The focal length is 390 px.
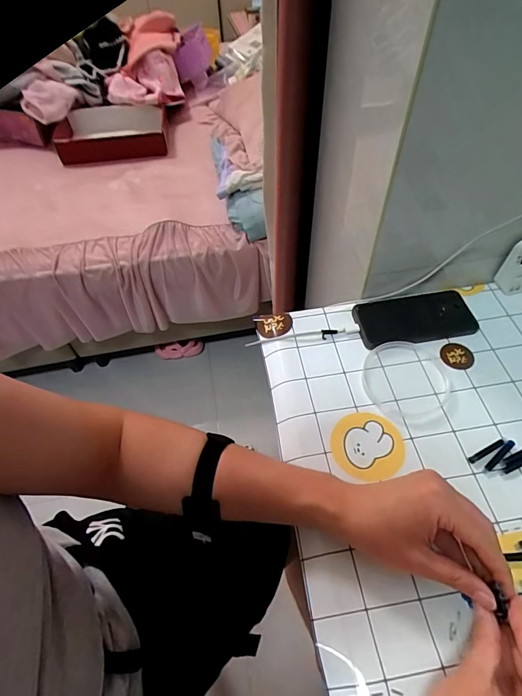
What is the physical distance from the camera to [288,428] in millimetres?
457

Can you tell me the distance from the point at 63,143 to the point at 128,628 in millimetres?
1342

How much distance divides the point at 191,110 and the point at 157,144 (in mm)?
318

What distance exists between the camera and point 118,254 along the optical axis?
1009 millimetres

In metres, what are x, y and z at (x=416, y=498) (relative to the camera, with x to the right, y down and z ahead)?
(0.129, 0.124, 0.326)

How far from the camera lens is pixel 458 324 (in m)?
0.519

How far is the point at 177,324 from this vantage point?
1.207m

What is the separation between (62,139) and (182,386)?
909 millimetres

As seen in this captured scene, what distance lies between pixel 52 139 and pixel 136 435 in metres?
1.295

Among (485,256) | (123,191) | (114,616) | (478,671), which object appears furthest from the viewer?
(123,191)

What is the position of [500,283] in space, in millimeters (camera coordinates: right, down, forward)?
(341, -91, 560)

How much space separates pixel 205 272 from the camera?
3.494ft

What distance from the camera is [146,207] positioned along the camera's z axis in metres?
1.148

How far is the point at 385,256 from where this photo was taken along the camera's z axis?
0.613m

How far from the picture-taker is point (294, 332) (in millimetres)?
525

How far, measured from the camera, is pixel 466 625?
339 millimetres

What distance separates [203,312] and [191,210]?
29.4 cm

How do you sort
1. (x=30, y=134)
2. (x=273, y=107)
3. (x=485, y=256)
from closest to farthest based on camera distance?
(x=485, y=256)
(x=273, y=107)
(x=30, y=134)

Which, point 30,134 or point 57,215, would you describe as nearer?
point 57,215

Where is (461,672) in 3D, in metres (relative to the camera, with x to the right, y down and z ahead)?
(0.146, 0.237, 0.287)

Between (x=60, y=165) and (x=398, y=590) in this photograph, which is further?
(x=60, y=165)

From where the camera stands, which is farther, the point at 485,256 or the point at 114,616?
the point at 485,256

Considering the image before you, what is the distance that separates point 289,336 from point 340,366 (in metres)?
0.076
